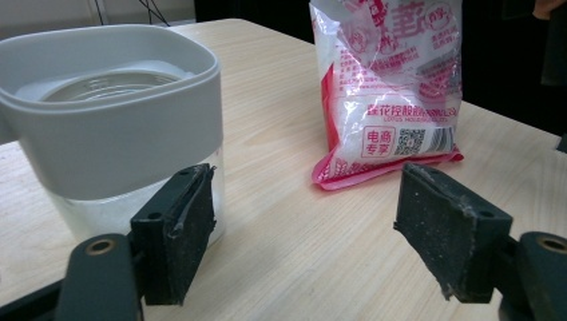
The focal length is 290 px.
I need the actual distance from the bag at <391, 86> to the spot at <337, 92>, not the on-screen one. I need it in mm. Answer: 45 mm
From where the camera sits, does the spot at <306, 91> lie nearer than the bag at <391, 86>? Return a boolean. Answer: False
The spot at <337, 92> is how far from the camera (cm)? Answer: 23.0 cm
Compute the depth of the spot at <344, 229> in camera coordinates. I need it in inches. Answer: 7.4 in
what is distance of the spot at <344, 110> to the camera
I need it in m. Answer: 0.227 m
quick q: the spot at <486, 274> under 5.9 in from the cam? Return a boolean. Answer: True
